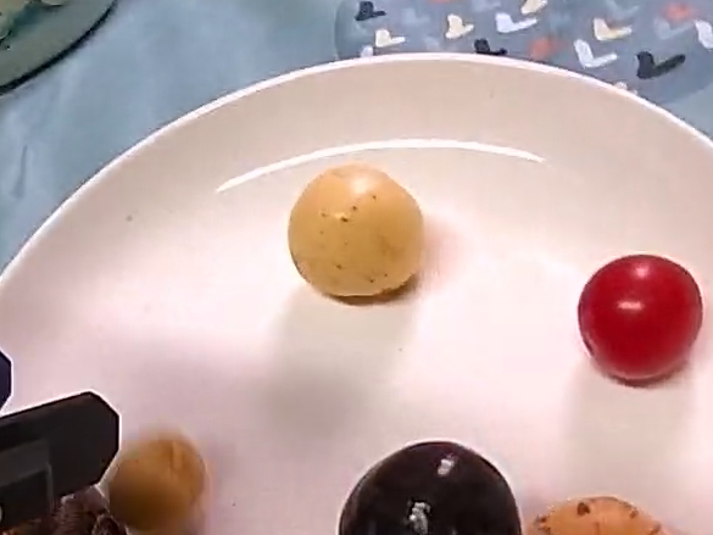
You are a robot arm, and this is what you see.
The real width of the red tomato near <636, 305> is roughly 3.0 cm.
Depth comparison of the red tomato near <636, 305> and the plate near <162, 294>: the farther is the plate.
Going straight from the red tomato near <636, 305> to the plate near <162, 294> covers 15.1 cm.
